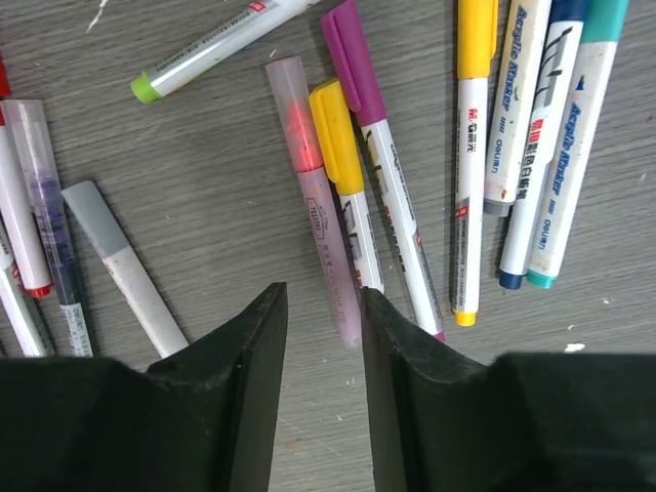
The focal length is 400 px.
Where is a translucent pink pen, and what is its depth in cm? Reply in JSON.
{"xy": [285, 74], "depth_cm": 14.3}
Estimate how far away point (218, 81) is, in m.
0.149
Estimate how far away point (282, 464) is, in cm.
21.4
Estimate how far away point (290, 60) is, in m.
0.142
